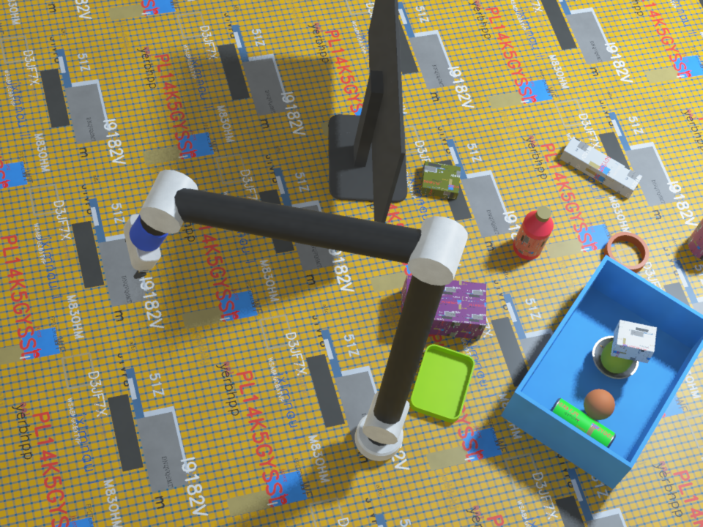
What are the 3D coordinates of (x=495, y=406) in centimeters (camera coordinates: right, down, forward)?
(28.8, 28.6, 262.7)

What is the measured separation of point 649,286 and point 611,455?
1.270ft

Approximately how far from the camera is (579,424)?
8.436 ft

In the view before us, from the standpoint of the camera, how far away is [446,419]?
2.591 meters

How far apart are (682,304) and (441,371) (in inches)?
19.87

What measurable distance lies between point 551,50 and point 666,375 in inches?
33.31

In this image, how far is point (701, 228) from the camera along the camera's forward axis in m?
2.797

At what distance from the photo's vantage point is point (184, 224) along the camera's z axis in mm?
2740

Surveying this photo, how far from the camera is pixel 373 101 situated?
264.3 centimetres

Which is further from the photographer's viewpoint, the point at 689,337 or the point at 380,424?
the point at 689,337

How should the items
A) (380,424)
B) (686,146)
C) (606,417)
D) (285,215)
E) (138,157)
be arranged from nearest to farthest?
(285,215) → (380,424) → (606,417) → (138,157) → (686,146)

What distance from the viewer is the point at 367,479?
8.265 feet

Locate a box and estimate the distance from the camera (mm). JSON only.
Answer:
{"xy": [440, 180], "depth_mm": 2842}

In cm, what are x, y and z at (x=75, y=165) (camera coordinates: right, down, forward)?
(-58.4, -20.7, 277.6)

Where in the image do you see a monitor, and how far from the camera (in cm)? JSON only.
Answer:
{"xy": [378, 129], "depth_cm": 267.5}

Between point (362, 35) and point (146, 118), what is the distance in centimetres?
54.9

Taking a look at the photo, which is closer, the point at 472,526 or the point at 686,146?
the point at 472,526

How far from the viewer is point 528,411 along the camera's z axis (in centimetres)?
254.1

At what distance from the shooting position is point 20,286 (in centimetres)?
262.5
